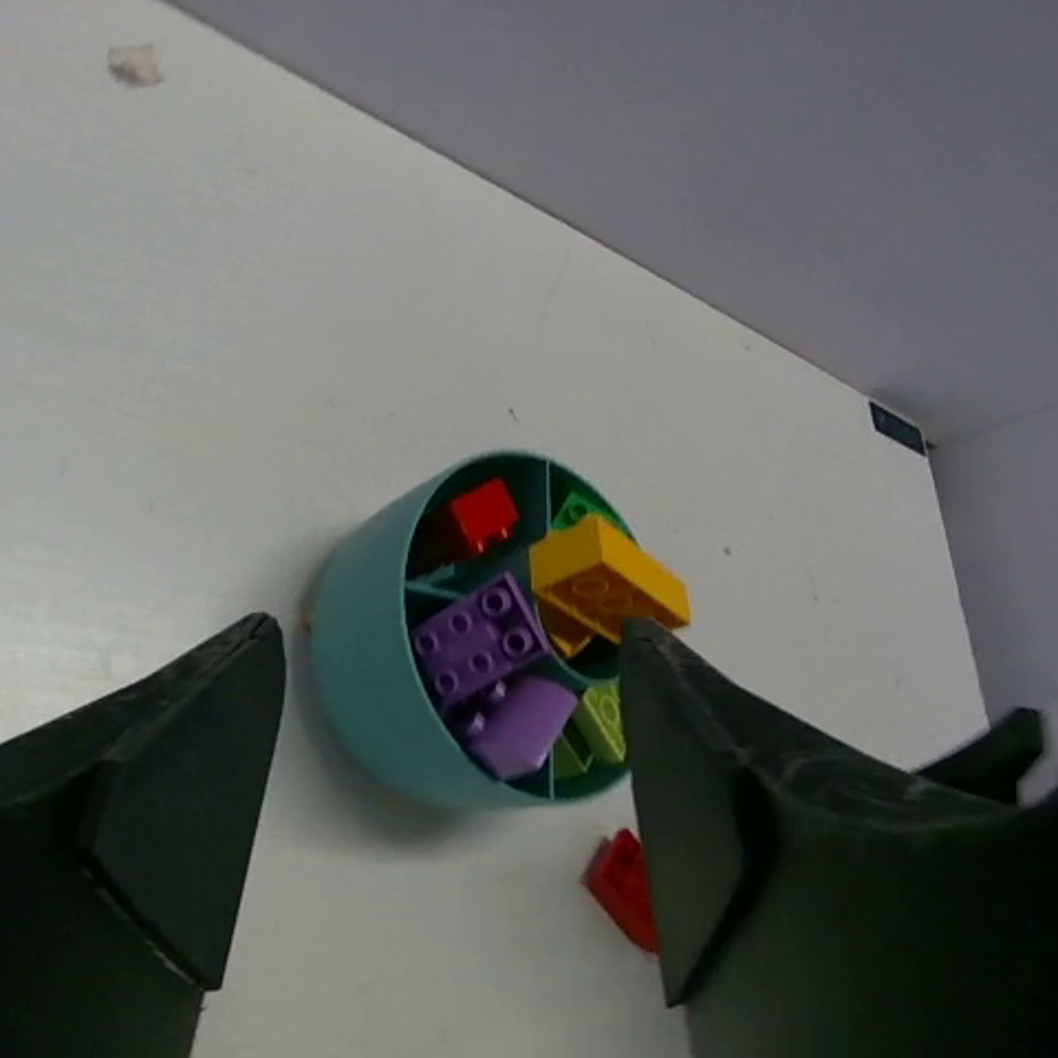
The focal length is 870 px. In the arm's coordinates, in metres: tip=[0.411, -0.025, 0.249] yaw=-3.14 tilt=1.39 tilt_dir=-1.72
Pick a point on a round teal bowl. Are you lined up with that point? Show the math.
Round teal bowl: at (375, 699)
Spot straight below the gripper: (64, 798)
Gap right in the image ≈ 0.088 m
Gap up in the image ≈ 0.039 m
Image right, in the arm's axes = (cos(yaw), sin(yaw)) = (cos(-3.14), sin(-3.14)) = (-1.000, -0.002)
Image up, in the arm's axes = (-sin(yaw), cos(yaw)) = (0.002, -1.000)
Move = gap right · image right + gap up · image up = 0.088 · (-1.000, -0.002) + 0.039 · (0.002, -1.000) = (-0.088, -0.039) m
Goal = tip + move = (0.411, -0.025) + (-0.088, -0.039) = (0.323, -0.064) m
Length of the move = √((-0.088)² + (-0.039)²) = 0.096 m
Lined up (within 0.02 m)? 0.096 ≥ 0.02, so no
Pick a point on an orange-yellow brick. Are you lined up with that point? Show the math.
Orange-yellow brick: at (591, 571)
Spot straight below the gripper: (64, 798)
Gap right in the image ≈ 0.123 m
Gap up in the image ≈ 0.074 m
Image right, in the arm's axes = (cos(yaw), sin(yaw)) = (cos(-3.14), sin(-3.14)) = (-1.000, -0.002)
Image up, in the arm's axes = (-sin(yaw), cos(yaw)) = (0.002, -1.000)
Move = gap right · image right + gap up · image up = 0.123 · (-1.000, -0.002) + 0.074 · (0.002, -1.000) = (-0.123, -0.074) m
Goal = tip + move = (0.411, -0.025) + (-0.123, -0.074) = (0.288, -0.099) m
Length of the move = √((-0.123)² + (-0.074)²) = 0.144 m
Lined up (within 0.02 m)? 0.144 ≥ 0.02, so no
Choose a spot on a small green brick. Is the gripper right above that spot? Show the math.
Small green brick: at (596, 717)
Spot straight below the gripper: (64, 798)
Gap right in the image ≈ 0.170 m
Gap up in the image ≈ 0.038 m
Image right, in the arm's axes = (cos(yaw), sin(yaw)) = (cos(-3.14), sin(-3.14)) = (-1.000, -0.002)
Image up, in the arm's axes = (-sin(yaw), cos(yaw)) = (0.002, -1.000)
Move = gap right · image right + gap up · image up = 0.170 · (-1.000, -0.002) + 0.038 · (0.002, -1.000) = (-0.170, -0.038) m
Goal = tip + move = (0.411, -0.025) + (-0.170, -0.038) = (0.241, -0.063) m
Length of the move = √((-0.170)² + (-0.038)²) = 0.174 m
Lined up (within 0.02 m)? 0.174 ≥ 0.02, so no
